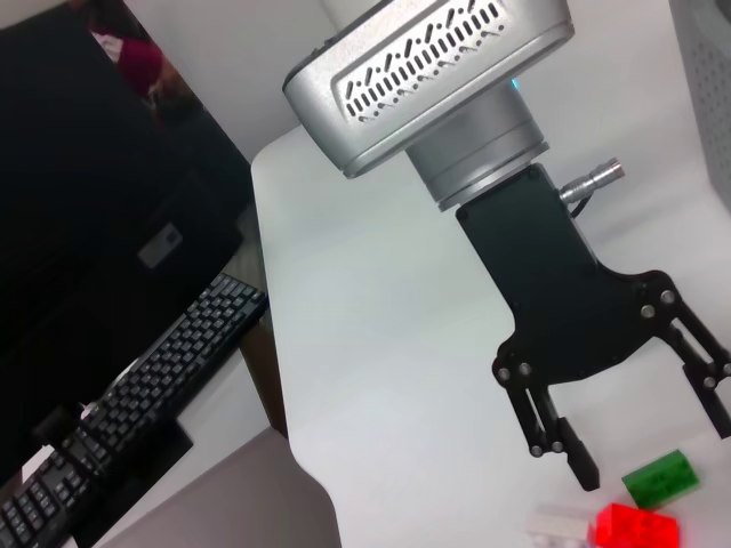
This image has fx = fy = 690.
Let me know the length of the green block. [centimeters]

about 3.1 cm

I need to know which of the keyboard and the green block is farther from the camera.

the keyboard

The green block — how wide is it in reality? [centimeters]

about 1.9 cm

